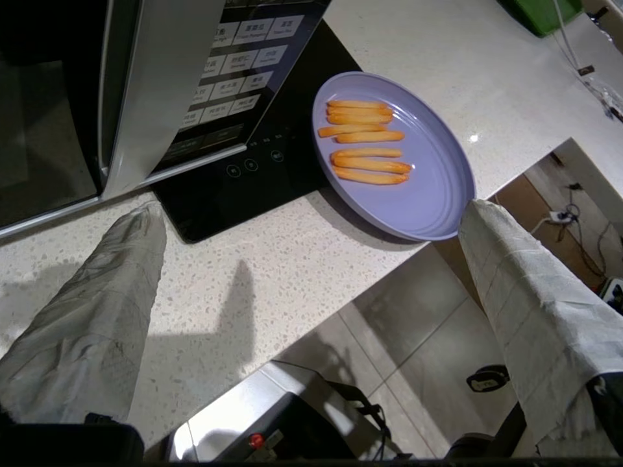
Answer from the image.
What's the depth of the plate seen at (431,187) in this frame? Report lengths in centimetres. Roughly is fine. Use a full sentence.
The plate seen at (431,187) is at a depth of 46 centimeters.
How far apart, point to point, are the plate seen at (431,187) and point (123,128)? Report lengths in centimetres. Roughly is fine. Use a full sentence.
The real-world distance between the plate seen at (431,187) and point (123,128) is approximately 35 centimeters.
Is point (123,128) or is point (541,82) the farther one from the camera? Use a full sentence.
Ranking point (123,128) and point (541,82) by depth, the farther comes out as point (541,82).
From where this photo was taken, how far away is point (367,318)? Report lengths in centimetres. Roughly is fine. Use a full sentence.
Judging by eye, point (367,318) is 136 centimeters from the camera.
Less than 34 centimeters from the camera: is that where point (389,94) is? (yes/no)
no
